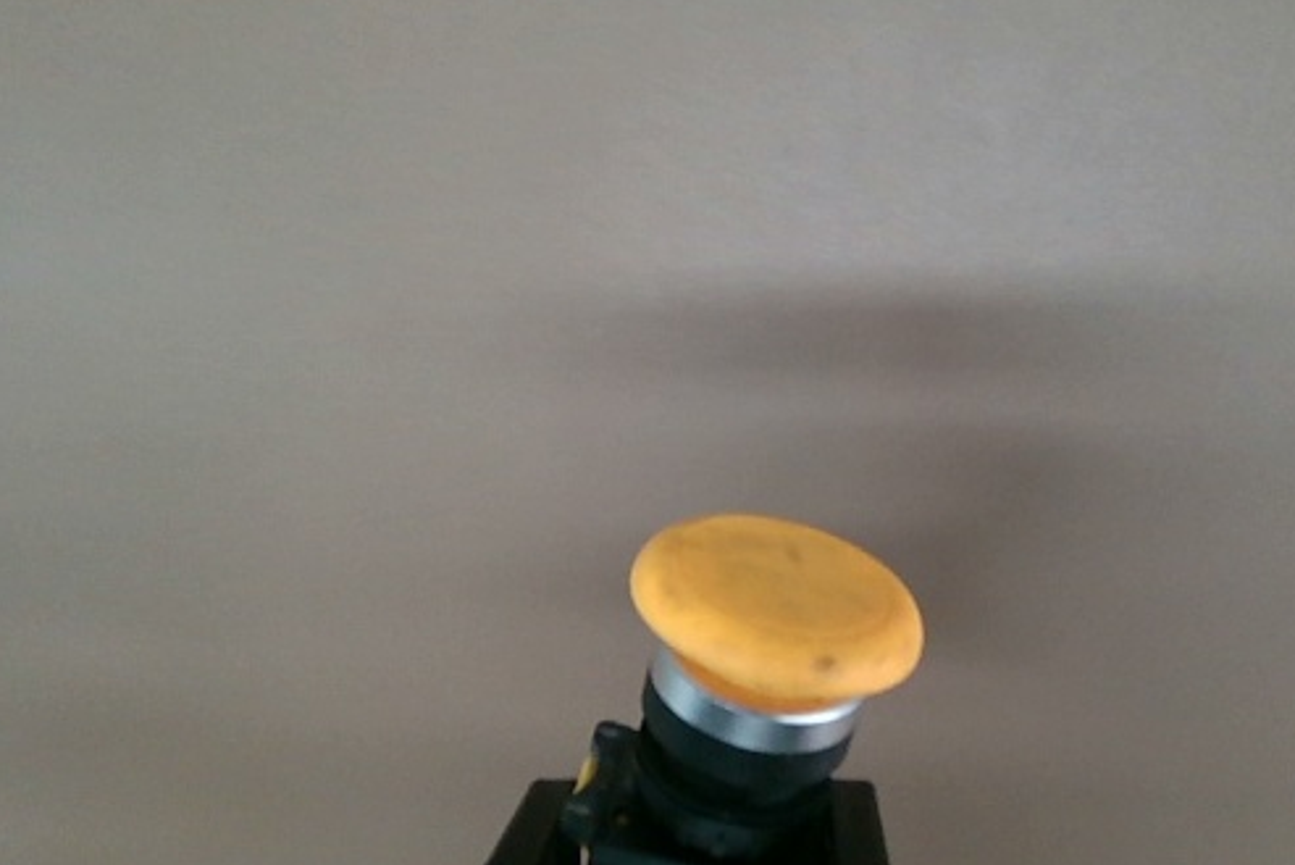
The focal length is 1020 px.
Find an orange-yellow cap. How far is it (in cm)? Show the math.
Position in the image: (776, 611)
Edges: (642, 613), (918, 613)
Size in the image = 918 - 642 = 276 px
Physical size ~ 3.7 cm
Depth = focal length * physical size / size in the image = 1020 * 3.7 / 276 = 13.7 cm
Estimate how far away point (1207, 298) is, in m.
0.345
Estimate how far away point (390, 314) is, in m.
0.379
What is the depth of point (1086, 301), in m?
0.350
